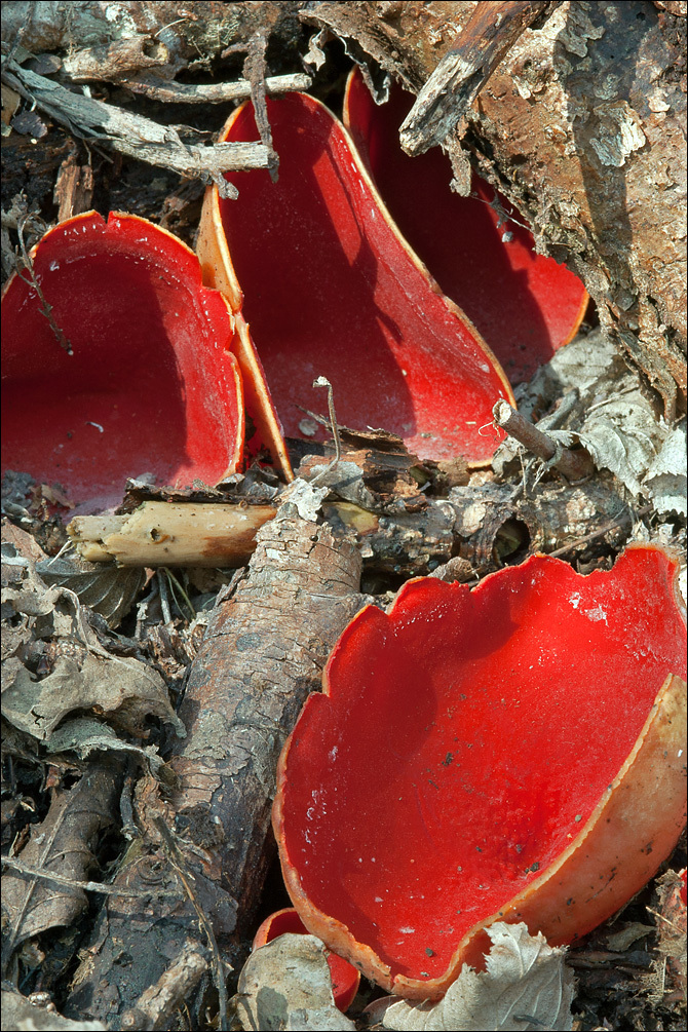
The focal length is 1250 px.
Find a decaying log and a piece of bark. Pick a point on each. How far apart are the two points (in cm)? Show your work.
Decaying log: at (226, 761), depth ≈ 12.7 cm
Piece of bark: at (484, 527), depth ≈ 15.0 cm
Gap in the image plane ≈ 3.7 cm
Depth gap = 15.0 − 12.7 = 2.3 cm
Distance = √(gap in the image plane² + depth gap²) = √(3.7² + 2.3²) = 4.4 cm
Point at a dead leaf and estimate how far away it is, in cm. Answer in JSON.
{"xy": [97, 740], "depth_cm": 12.3}
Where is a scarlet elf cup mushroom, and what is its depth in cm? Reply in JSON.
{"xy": [342, 297], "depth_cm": 17.4}
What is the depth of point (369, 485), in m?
0.150
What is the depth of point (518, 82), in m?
0.144
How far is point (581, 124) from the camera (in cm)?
14.2
